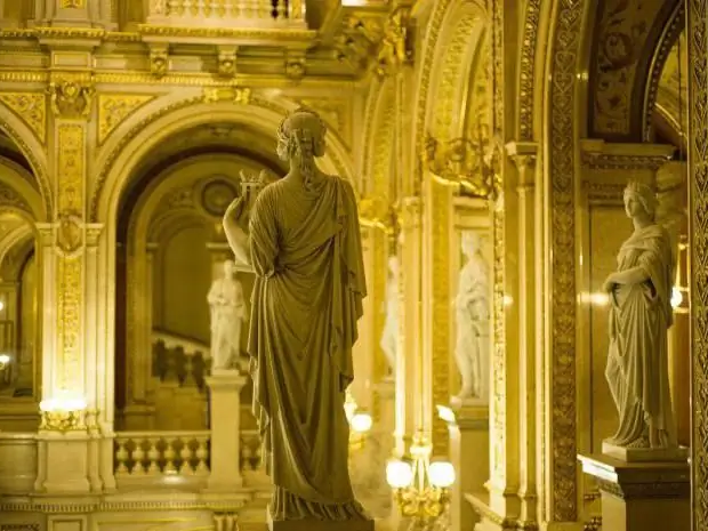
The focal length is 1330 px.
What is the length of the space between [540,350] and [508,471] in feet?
3.05

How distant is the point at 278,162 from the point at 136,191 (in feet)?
7.49

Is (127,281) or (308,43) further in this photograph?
(127,281)

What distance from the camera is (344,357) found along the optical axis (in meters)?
6.78

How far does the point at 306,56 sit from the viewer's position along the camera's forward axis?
16.5m

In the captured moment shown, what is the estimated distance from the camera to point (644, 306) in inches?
295

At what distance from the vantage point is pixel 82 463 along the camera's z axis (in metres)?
15.7

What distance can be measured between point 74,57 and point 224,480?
17.6ft

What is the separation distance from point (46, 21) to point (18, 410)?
8573mm

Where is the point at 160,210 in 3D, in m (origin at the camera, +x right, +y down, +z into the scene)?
(-3.30, -0.94, 22.74)

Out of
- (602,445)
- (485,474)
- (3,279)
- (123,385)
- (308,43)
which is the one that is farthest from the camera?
(3,279)

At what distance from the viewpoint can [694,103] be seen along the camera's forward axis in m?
5.99

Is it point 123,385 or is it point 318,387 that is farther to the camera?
point 123,385

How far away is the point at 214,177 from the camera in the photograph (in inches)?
861

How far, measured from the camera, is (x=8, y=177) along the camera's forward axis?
798 inches

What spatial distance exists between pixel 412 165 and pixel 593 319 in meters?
4.59

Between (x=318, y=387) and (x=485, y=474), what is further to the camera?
(x=485, y=474)

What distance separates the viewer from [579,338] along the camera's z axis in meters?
8.87

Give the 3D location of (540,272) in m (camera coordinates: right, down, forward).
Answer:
(1.27, 0.05, 9.03)

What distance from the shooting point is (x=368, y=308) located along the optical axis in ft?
53.2

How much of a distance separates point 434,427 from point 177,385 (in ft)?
35.5

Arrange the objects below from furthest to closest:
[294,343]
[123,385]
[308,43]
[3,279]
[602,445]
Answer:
[3,279]
[123,385]
[308,43]
[602,445]
[294,343]

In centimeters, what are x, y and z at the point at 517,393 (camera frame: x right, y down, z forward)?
(115, 90, 933)
